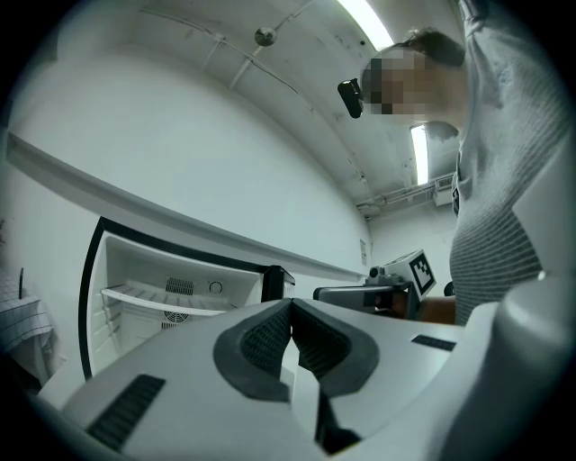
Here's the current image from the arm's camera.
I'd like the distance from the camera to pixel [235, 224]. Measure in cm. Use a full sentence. Pixel [235, 224] appears at a camera distance of 90.0 cm.
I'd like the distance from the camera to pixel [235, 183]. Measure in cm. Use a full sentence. Pixel [235, 183] appears at a camera distance of 95.7 cm.
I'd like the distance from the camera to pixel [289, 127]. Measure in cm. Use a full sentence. Pixel [289, 127] appears at a camera distance of 159.1 cm.
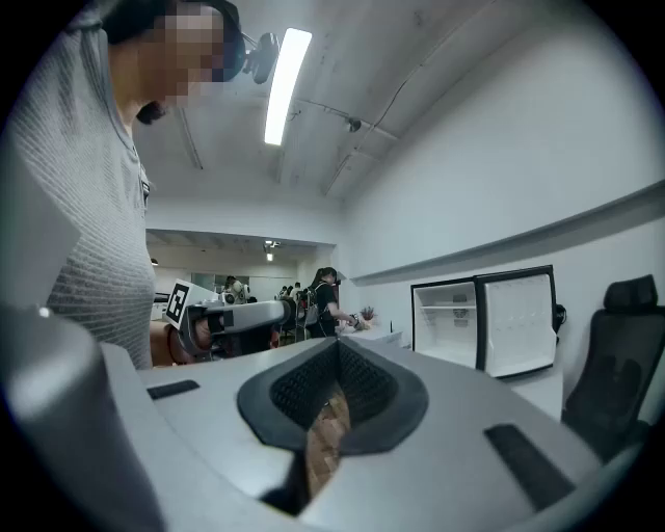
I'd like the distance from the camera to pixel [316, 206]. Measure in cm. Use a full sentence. Pixel [316, 206] appears at a camera distance of 288.8 cm.
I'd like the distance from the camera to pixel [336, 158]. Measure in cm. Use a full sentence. Pixel [336, 158] appears at a camera distance of 226.3 cm.
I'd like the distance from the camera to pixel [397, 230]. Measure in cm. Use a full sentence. Pixel [397, 230] appears at a camera distance of 176.1 cm.
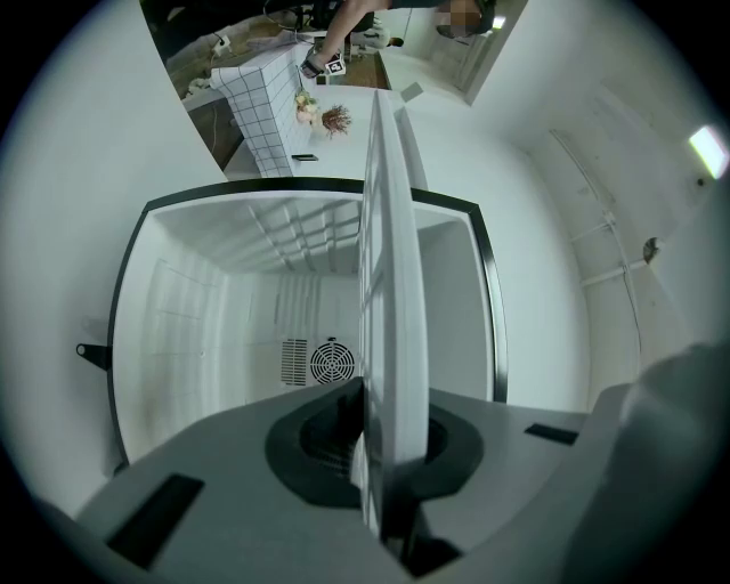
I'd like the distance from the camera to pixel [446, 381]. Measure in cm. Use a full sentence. Pixel [446, 381] appears at a camera distance of 18.7 cm.
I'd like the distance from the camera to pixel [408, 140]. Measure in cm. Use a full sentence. Pixel [408, 140] appears at a camera distance of 103.9 cm.
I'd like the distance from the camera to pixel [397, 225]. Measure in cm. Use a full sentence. Pixel [397, 225] appears at a camera distance of 6.4 cm.
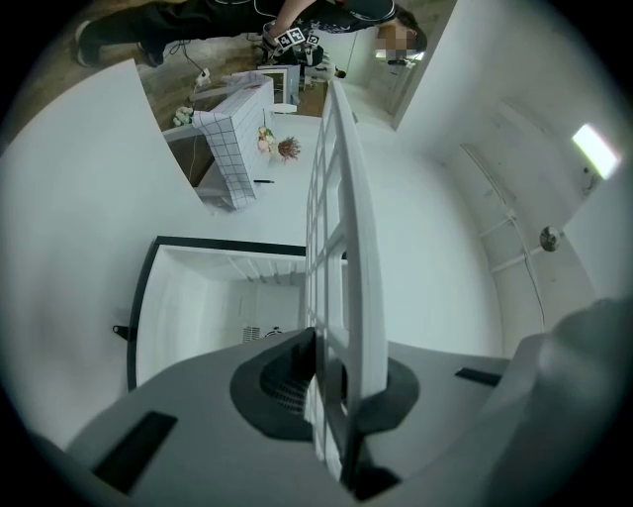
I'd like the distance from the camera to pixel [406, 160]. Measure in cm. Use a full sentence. Pixel [406, 160] appears at a camera distance of 148.2 cm.
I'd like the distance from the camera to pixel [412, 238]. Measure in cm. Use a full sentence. Pixel [412, 238] appears at a camera distance of 102.2 cm.
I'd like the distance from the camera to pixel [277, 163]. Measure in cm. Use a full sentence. Pixel [277, 163] appears at a camera distance of 127.1 cm.
